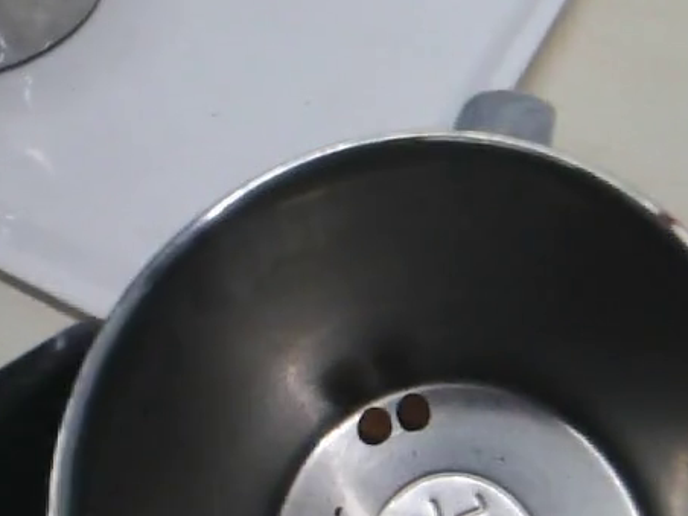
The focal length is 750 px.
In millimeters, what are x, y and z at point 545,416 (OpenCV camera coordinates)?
(32, 25, 122)

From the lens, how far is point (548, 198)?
0.106m

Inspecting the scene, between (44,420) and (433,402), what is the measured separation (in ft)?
0.196

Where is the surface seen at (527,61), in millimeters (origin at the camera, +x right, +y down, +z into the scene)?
(56, -59, 222)

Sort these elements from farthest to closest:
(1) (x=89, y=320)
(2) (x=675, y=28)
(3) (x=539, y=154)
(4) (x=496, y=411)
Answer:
1. (2) (x=675, y=28)
2. (1) (x=89, y=320)
3. (4) (x=496, y=411)
4. (3) (x=539, y=154)

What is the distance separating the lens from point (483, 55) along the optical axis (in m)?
0.233

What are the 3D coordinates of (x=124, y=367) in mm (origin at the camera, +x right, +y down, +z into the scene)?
(-28, 14, 98)

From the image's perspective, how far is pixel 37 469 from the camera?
0.096 metres

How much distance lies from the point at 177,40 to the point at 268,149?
0.240 ft

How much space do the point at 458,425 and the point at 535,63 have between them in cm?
14.4

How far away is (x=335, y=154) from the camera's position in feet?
0.347

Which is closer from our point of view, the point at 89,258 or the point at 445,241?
the point at 445,241

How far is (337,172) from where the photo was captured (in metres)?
0.107

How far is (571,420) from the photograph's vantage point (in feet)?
0.394

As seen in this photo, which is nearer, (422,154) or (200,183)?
(422,154)

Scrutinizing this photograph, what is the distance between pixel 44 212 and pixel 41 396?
0.480 feet

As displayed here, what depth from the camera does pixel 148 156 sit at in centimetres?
23.6

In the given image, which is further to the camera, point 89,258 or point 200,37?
point 200,37

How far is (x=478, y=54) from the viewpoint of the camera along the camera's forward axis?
0.233 meters

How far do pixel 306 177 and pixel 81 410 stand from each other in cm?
4.1

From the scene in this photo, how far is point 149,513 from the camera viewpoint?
0.102 meters

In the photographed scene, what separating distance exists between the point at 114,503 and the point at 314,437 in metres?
0.038

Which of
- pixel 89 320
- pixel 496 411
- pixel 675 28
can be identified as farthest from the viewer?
pixel 675 28
